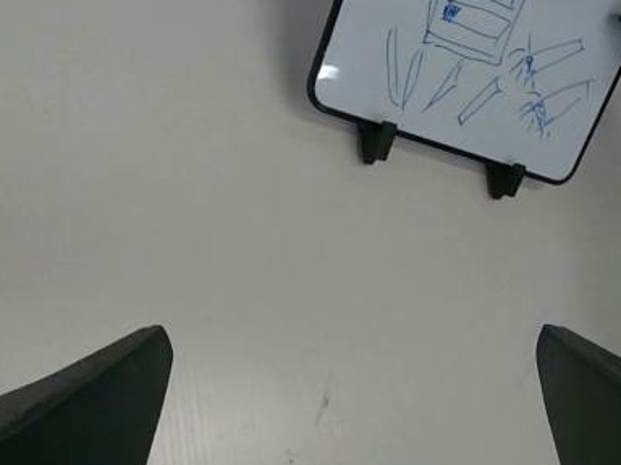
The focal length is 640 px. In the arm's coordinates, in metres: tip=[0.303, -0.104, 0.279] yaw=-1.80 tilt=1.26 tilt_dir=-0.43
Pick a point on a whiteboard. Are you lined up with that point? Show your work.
Whiteboard: at (474, 33)
Spot straight below the gripper: (106, 418)
Gap right in the image ≈ 0.227 m
Gap up in the image ≈ 0.304 m
Image right, in the arm's axes = (cos(yaw), sin(yaw)) = (cos(-1.80), sin(-1.80)) = (-0.227, -0.974)
Image up, in the arm's axes = (-sin(yaw), cos(yaw)) = (0.974, -0.227)
Move = gap right * image right + gap up * image up = 0.227 * (-0.227, -0.974) + 0.304 * (0.974, -0.227) = (0.245, -0.290) m
Goal = tip + move = (0.303, -0.104) + (0.245, -0.290) = (0.548, -0.394) m
Distance to move = sqrt(0.245^2 + (-0.290)^2) = 0.380 m
Lined up (within 0.02 m)? 0.380 >= 0.02, so no
